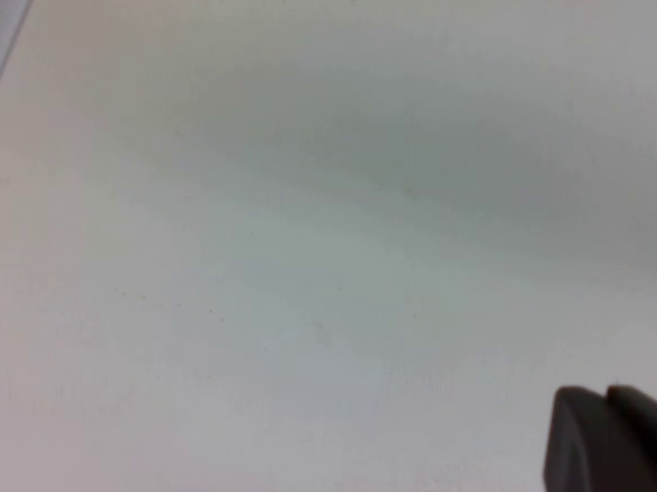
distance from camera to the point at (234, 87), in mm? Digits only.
291
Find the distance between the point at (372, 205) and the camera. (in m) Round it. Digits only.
0.28
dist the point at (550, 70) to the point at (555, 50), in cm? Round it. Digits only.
1
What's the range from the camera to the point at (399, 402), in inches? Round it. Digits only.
10
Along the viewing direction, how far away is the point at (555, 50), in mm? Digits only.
297
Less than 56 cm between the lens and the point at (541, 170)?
yes
